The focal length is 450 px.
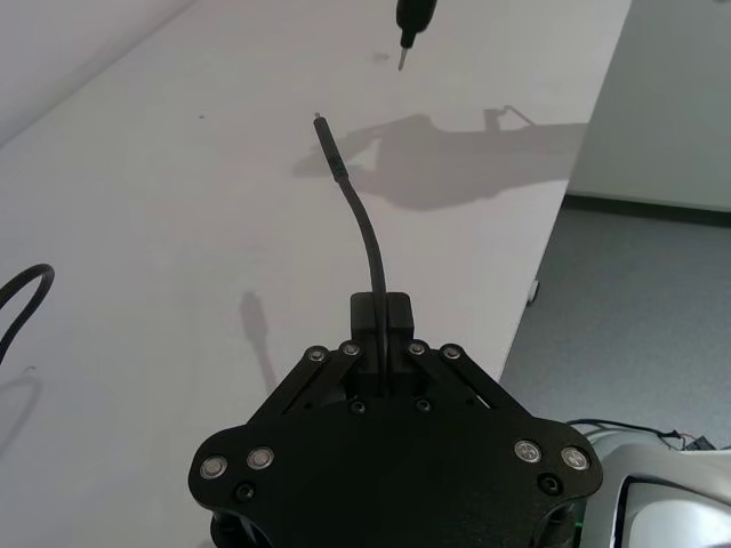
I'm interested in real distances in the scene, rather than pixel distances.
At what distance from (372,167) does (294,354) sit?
0.529 ft

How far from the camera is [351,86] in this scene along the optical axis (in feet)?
1.349

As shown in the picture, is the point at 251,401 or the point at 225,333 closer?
the point at 251,401

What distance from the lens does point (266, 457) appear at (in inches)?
3.92

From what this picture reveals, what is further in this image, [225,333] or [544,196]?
[544,196]

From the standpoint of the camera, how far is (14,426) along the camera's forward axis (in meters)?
0.259

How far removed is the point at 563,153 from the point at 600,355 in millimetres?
898

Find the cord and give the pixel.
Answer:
(368,234)

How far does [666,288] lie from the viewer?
1.157 m

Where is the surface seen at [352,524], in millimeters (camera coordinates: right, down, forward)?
(-3, 47, 86)

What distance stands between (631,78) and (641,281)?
50.6cm

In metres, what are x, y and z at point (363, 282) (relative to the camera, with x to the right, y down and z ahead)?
(-0.001, 0.002, 0.288)

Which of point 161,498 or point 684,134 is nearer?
point 161,498

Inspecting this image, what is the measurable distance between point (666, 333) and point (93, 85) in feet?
4.074

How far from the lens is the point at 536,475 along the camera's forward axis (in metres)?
0.095

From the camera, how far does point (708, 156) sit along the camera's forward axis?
1.090 metres

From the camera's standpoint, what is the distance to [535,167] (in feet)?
1.079

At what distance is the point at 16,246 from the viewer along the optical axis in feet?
1.125
